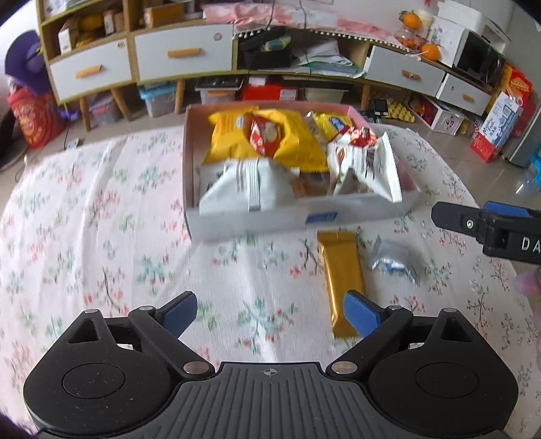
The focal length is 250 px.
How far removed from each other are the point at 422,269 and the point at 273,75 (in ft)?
3.17

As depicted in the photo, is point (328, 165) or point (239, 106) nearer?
point (328, 165)

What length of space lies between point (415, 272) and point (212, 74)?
0.96 meters

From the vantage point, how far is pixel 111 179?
27.9cm

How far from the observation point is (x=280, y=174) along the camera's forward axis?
20.0 cm

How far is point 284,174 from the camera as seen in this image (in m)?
0.20

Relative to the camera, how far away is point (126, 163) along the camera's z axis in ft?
0.97

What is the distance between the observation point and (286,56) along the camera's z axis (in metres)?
0.80

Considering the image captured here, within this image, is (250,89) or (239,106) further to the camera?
(250,89)

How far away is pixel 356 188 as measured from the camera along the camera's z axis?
9.71 inches

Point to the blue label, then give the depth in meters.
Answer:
[322, 217], 0.242 meters

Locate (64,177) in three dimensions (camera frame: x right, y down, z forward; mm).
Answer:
(-307, -83, 274)

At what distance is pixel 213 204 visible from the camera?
0.20 m

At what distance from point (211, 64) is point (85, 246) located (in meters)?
0.86

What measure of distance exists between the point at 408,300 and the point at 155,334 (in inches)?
9.13

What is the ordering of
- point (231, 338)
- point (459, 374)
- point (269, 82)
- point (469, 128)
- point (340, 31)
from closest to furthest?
point (459, 374) < point (231, 338) < point (340, 31) < point (269, 82) < point (469, 128)

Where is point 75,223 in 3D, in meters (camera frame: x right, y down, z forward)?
(-0.235, -0.012, 0.236)

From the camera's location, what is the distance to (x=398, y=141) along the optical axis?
1.295ft
